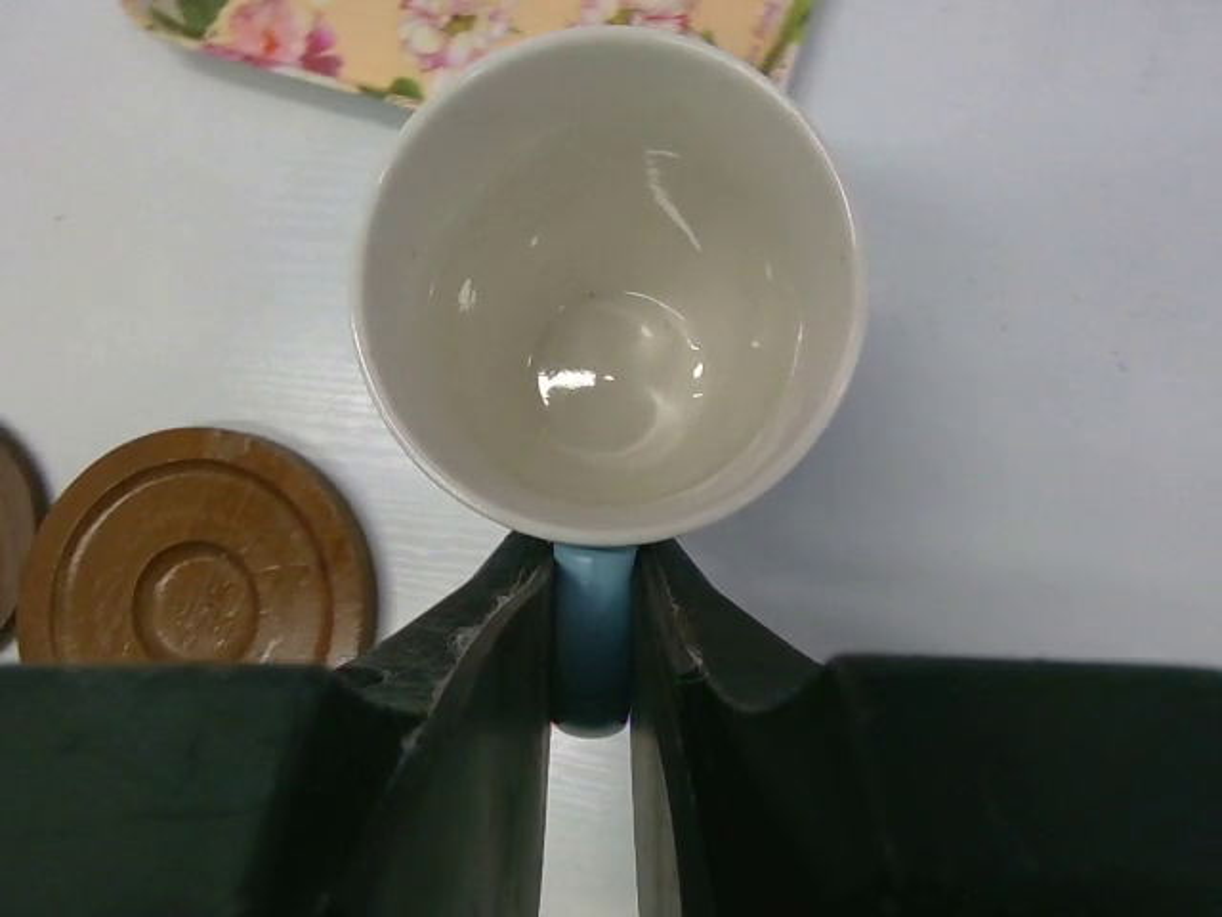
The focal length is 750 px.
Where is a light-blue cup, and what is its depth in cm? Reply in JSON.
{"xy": [608, 304], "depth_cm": 15.3}
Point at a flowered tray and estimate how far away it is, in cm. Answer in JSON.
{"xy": [388, 48], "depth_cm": 23.7}
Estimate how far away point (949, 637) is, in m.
0.209
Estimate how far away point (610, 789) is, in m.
0.213
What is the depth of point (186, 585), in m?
0.226
